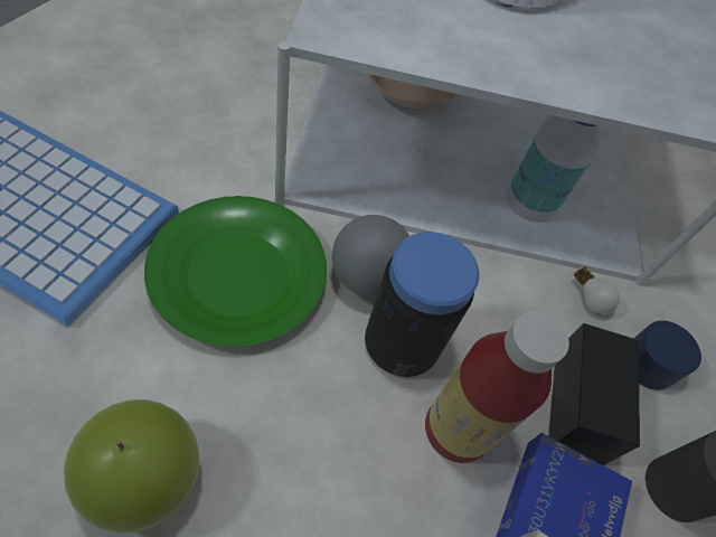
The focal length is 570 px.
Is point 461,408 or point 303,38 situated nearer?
point 461,408

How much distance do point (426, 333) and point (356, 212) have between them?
175 mm

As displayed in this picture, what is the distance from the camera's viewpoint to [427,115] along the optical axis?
1.965 ft

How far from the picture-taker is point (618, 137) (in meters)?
0.621

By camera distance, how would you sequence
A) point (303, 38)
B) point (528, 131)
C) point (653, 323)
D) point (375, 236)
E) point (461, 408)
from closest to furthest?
point (461, 408) → point (303, 38) → point (375, 236) → point (653, 323) → point (528, 131)

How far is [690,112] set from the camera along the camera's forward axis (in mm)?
402

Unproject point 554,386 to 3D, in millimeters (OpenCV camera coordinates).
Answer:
(155, 93, 451)

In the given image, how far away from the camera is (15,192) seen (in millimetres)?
469

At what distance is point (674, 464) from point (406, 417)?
18.6cm

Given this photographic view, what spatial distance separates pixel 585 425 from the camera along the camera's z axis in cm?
38.5

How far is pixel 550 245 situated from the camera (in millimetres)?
525

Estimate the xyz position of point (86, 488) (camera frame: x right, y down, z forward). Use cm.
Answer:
(-14.9, 12.0, 31.4)

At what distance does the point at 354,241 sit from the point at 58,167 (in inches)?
10.52

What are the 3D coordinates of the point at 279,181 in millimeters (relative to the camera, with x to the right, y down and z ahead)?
(-67, -74, 489)

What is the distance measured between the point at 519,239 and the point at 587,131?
11.3cm

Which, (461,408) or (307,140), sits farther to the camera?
(307,140)

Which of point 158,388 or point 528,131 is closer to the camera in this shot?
point 158,388

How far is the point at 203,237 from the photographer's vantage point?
1.573ft

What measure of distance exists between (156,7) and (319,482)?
21.64 inches

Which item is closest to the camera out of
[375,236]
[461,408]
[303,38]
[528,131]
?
[461,408]

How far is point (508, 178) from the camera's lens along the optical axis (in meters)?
0.565

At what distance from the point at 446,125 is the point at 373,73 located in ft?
0.730

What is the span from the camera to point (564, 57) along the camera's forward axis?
16.43 inches
